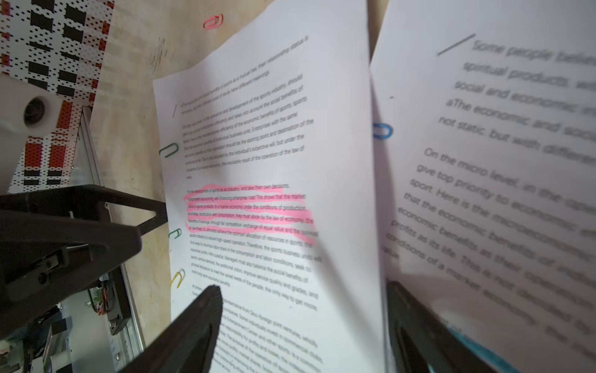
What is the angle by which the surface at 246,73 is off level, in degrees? 1°.
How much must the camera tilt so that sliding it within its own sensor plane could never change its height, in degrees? 35°.
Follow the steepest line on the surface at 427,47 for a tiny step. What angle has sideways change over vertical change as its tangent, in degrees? 87°.
